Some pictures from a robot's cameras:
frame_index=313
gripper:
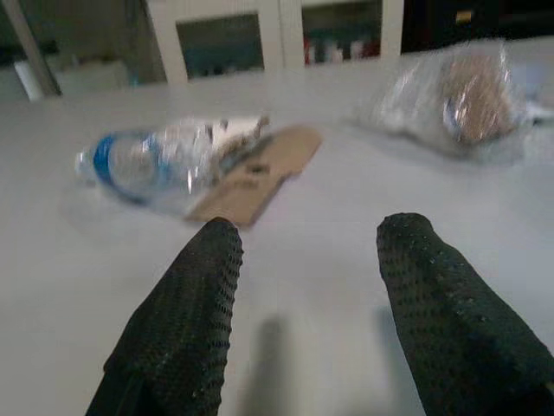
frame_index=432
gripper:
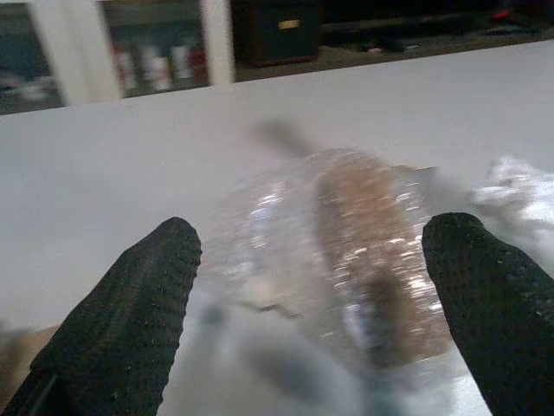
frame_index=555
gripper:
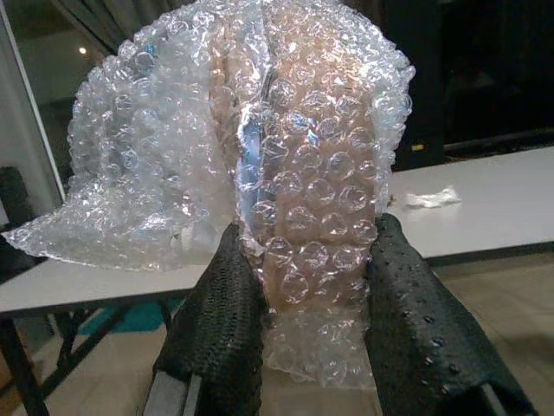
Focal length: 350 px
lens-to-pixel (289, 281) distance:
7.6 cm
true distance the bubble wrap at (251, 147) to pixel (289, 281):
3.2 cm
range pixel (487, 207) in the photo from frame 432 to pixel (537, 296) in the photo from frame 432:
24.5 cm
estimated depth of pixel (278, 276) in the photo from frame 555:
7.6 cm
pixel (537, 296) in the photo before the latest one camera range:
6.2 cm
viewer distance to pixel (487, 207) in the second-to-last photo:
27.6 cm
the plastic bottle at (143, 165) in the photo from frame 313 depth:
25.1 cm
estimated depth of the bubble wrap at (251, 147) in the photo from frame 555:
8.2 cm
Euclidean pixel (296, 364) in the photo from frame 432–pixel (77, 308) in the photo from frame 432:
12.9 cm
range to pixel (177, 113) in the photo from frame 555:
11.1 cm
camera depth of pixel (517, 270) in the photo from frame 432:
6.9 cm
